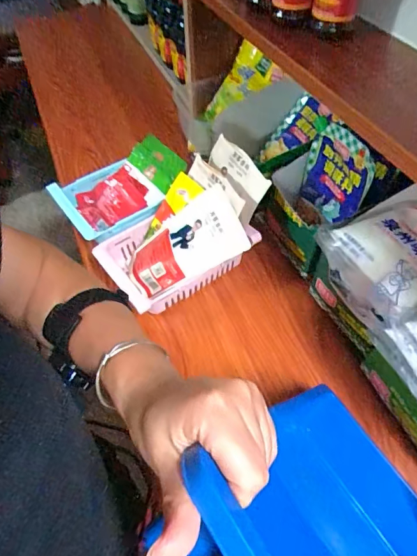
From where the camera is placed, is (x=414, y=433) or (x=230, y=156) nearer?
(x=414, y=433)

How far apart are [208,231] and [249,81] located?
0.396m

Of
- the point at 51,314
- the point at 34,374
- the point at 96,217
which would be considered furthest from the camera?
the point at 34,374

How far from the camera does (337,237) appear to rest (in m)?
0.514

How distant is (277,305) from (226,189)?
0.675ft

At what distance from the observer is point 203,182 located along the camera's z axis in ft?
2.017

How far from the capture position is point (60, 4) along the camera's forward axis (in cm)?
157.6

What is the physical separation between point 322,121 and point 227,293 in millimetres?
308

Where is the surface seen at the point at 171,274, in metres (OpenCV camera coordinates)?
(-0.057, -0.005, 0.600)

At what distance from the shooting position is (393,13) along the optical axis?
1.824 feet

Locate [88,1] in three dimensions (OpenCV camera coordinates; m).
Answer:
(-0.467, -1.075, 1.511)

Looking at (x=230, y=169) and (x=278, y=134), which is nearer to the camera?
(x=230, y=169)

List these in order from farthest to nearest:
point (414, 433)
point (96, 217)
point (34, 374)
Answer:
point (34, 374) > point (96, 217) > point (414, 433)

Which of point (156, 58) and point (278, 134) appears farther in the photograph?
point (156, 58)

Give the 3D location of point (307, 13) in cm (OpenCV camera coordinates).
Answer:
(13.8, -36.8, 54.0)

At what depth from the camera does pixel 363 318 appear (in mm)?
509

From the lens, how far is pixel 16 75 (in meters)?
1.461

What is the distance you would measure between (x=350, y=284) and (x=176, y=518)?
1.335 feet

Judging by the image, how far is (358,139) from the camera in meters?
0.515

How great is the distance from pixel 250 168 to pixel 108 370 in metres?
0.407

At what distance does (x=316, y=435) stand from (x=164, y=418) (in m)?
0.349

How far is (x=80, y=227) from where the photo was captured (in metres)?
0.660

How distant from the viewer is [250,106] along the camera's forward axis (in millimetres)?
816
